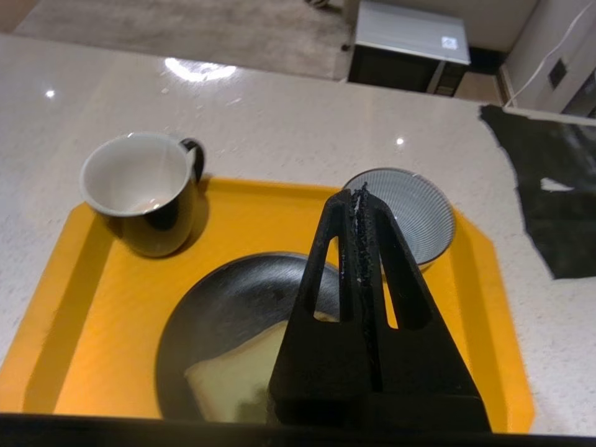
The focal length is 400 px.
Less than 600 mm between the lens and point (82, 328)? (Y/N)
Y.
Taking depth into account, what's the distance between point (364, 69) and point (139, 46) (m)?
1.015 m.
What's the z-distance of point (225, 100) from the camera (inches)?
21.3 in.
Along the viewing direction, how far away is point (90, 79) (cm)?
54.8 cm.
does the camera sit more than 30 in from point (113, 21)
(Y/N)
Y.
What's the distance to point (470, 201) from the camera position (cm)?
47.7 cm.
